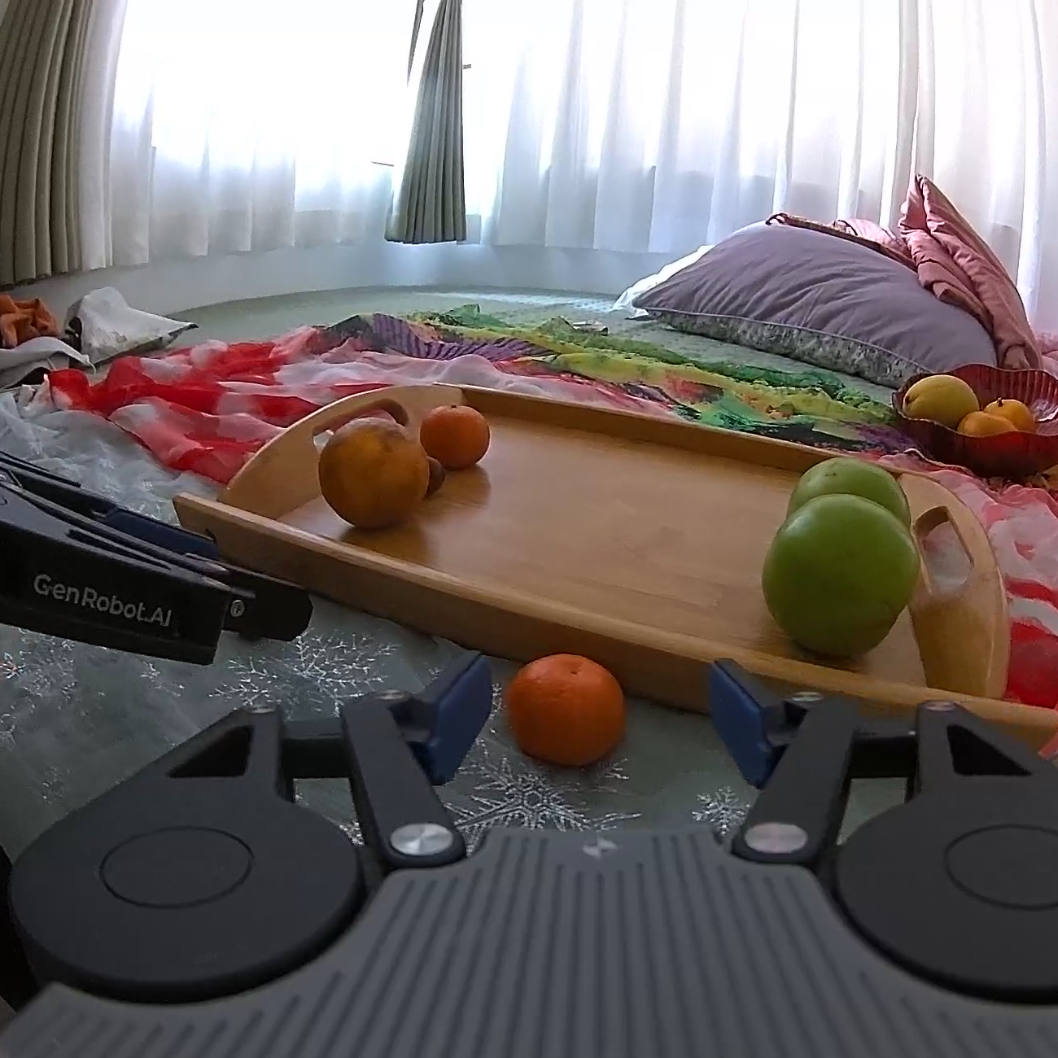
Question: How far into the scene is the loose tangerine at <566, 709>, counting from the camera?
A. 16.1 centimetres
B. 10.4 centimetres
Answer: A

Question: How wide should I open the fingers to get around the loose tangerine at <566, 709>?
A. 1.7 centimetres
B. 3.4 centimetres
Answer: B

